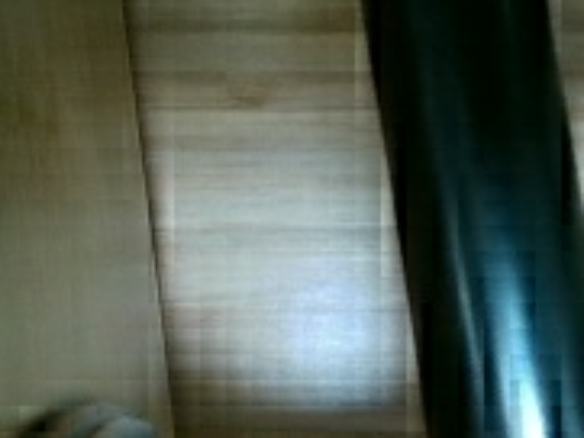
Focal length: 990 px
Question: Does the point at (408, 420) fall at a range of less than 90 millimeters from the camera?
Answer: Nope.

Question: what is distance of the point at (182, 217) to the camera
Answer: Looks like 181 millimeters.

Question: Judging from the image, how far is the point at (269, 314) from the point at (340, 104)?
Answer: Best guess: 40 millimeters.

